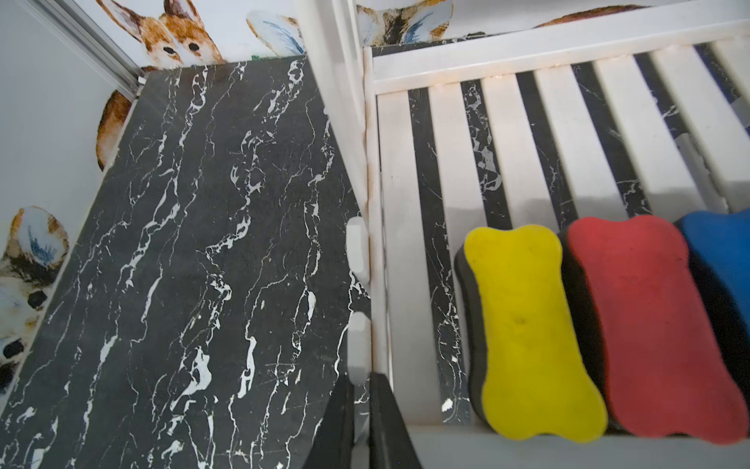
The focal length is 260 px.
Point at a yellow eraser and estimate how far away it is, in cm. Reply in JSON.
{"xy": [532, 324], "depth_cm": 9.8}
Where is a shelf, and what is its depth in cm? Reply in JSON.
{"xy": [507, 142], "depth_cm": 14.9}
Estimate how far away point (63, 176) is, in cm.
41.3
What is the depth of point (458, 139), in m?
0.15
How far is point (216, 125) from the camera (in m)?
0.39
